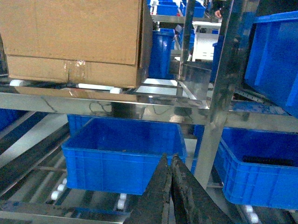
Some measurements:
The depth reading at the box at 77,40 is 40 centimeters.
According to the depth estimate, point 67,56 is 41 centimeters from the camera.
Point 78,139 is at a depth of 74 centimeters.
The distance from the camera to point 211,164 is 41 centimeters.
